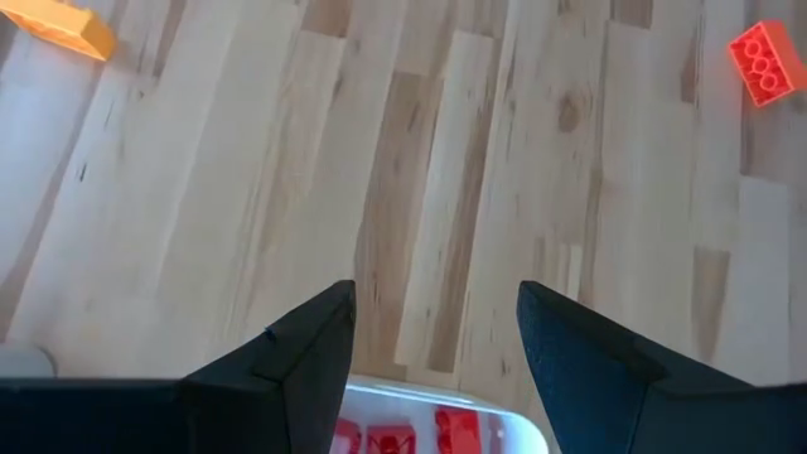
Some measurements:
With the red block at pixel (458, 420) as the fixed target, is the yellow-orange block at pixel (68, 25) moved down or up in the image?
down

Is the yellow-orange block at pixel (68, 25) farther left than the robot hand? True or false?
true

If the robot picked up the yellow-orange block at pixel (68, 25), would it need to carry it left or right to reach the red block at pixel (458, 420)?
right

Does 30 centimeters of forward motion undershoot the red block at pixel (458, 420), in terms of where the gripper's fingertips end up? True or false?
false

